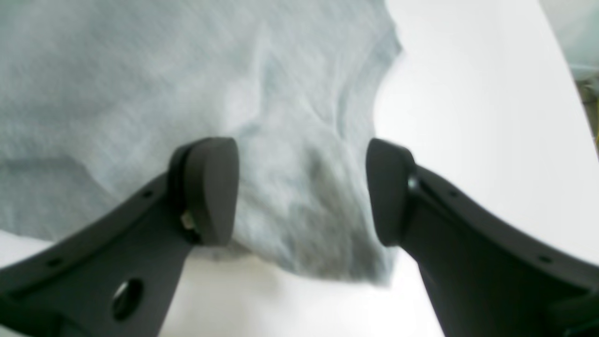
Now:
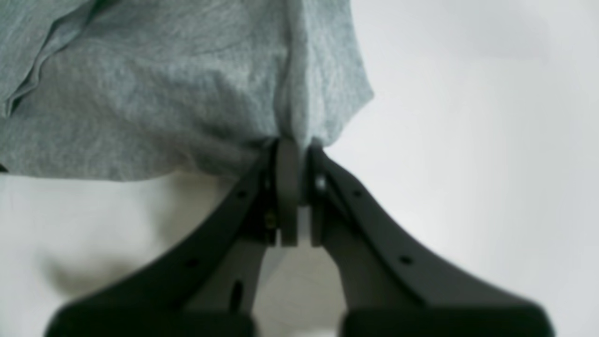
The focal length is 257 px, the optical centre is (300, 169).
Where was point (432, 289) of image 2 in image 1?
on the gripper
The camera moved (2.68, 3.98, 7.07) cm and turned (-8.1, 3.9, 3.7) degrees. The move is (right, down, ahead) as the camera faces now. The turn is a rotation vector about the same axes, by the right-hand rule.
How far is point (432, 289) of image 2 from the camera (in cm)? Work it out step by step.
In image 1: it moves with the camera, so can't triangulate
Depth ≈ 5.0 cm
